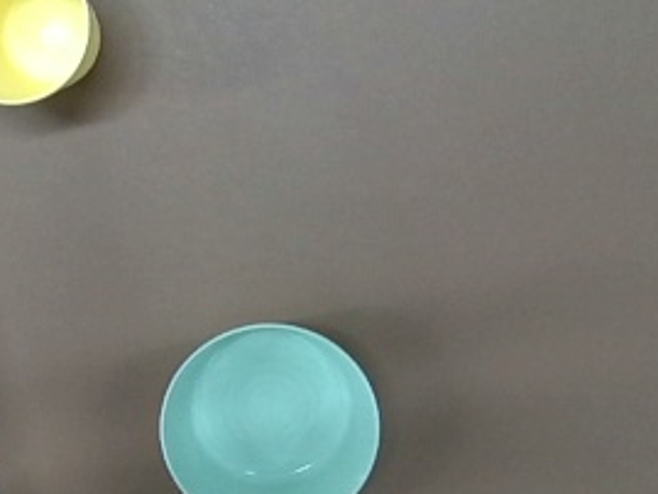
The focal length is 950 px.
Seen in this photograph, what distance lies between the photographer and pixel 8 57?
51.7 cm

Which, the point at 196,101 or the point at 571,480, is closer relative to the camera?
the point at 196,101

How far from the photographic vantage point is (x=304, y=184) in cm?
54.2

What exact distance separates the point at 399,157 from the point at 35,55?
0.212 m

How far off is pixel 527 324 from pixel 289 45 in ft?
0.689

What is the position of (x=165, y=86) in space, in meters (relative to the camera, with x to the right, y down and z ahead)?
(-0.093, -0.090, 0.530)

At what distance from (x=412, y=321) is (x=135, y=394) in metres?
0.169

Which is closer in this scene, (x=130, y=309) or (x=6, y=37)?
(x=6, y=37)

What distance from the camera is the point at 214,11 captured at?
0.525 meters

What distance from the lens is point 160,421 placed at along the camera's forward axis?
522 mm

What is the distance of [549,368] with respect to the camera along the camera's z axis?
0.565 meters

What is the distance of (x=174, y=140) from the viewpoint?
0.534m

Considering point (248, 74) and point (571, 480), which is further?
point (571, 480)

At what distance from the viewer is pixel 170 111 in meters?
0.532

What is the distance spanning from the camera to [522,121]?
1.782 ft

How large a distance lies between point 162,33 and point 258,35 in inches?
2.09

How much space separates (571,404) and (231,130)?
0.255 meters

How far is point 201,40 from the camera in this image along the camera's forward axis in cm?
52.7

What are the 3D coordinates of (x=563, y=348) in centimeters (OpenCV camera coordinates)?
(13.5, 5.9, 56.3)

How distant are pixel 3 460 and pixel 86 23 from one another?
270mm

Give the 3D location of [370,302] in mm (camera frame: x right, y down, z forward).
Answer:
(23, 32, 554)
